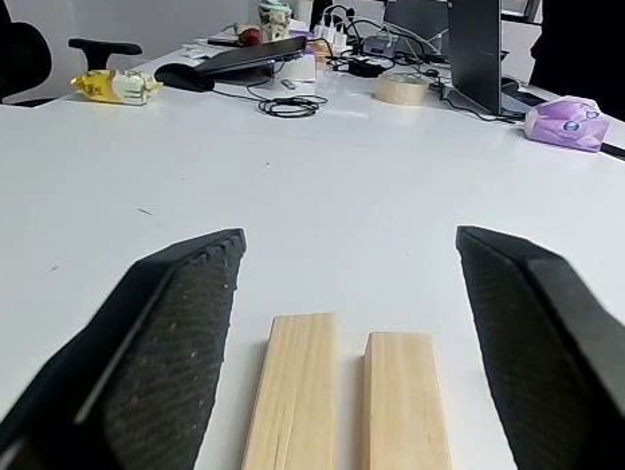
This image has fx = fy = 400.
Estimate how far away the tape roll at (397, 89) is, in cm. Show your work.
Actual span ≈ 10.4 cm
Edges: (376, 88), (425, 92)
Apparent span = √((425 − 376)² + (92 − 88)²) = 49 px
Distance from the camera = focal length × actual span / apparent span = 400 × 10.4 / 49 = 84.9 cm
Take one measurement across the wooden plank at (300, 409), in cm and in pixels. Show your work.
Actual span ≈ 3.4 cm
Edges: (255, 409), (334, 410)
Apparent span = √((334 − 255)² + (410 − 409)²) = 79 px
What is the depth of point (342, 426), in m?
0.190
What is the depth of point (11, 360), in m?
0.195
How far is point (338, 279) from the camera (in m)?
0.289
